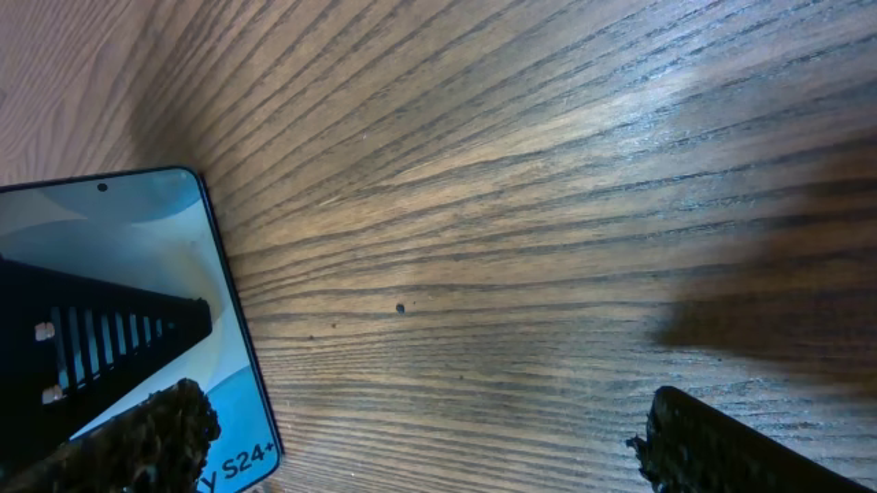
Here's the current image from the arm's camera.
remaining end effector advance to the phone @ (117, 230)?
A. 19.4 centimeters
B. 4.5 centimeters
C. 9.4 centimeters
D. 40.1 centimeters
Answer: C
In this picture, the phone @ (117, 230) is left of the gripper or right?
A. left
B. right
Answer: A
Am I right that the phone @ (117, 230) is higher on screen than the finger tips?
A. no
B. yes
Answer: B
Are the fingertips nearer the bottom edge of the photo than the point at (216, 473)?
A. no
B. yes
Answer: A
